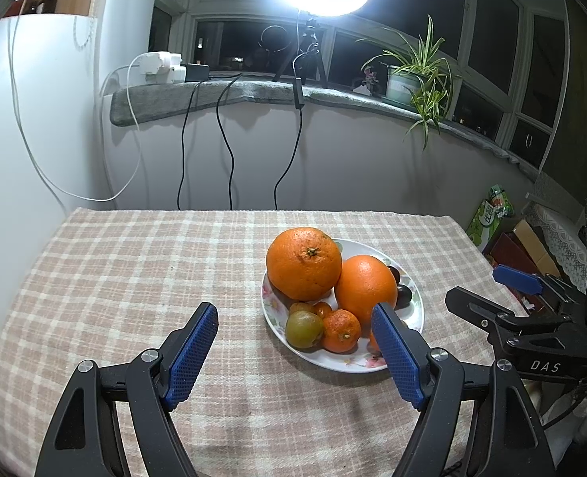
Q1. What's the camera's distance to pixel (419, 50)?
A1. 47.9 cm.

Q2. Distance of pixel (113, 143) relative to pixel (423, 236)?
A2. 70.0 cm.

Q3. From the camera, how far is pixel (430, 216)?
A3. 48.5 cm.

